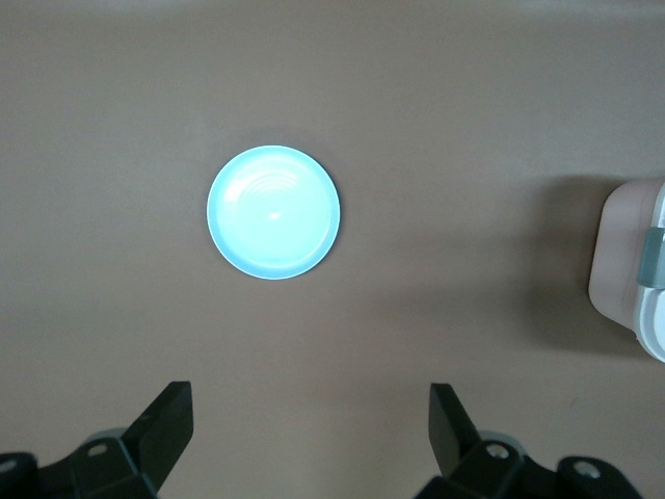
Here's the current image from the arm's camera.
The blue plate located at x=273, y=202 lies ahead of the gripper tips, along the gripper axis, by 41 centimetres.
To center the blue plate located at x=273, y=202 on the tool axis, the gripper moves 8 centimetres to the left and 10 centimetres up.
